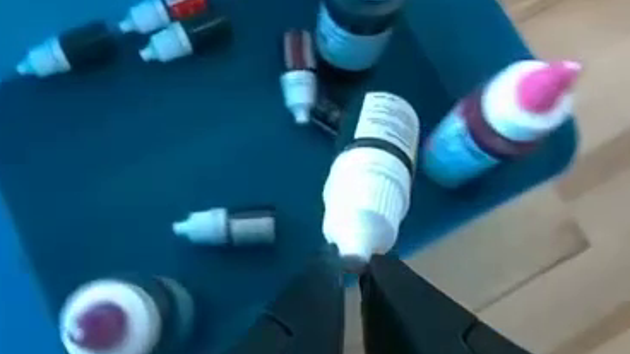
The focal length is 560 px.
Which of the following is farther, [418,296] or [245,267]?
[245,267]

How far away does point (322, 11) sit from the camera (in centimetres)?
25.5

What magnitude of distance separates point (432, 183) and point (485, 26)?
8.1 cm

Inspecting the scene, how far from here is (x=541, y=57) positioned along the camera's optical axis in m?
0.322

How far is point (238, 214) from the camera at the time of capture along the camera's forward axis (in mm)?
272

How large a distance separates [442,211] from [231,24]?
150 millimetres

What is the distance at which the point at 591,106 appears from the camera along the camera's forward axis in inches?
12.50

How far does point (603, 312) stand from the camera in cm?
29.1

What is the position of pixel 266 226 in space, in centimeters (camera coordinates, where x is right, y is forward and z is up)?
(-2.4, 26.8, -2.4)

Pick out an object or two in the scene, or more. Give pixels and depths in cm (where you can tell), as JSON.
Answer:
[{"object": "white-capped bottle", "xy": [367, 171]}, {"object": "bin", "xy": [221, 224], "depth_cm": 26.6}]

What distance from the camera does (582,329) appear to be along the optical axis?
0.288 m

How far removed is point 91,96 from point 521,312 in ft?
0.822

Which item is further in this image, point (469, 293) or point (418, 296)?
point (469, 293)

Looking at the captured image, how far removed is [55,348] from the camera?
0.830ft

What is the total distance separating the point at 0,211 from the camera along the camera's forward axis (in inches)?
10.50

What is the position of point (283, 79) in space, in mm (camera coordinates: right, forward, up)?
(-16, 286, 50)

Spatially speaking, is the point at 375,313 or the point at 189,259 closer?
the point at 375,313

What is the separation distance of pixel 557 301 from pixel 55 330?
0.823 feet
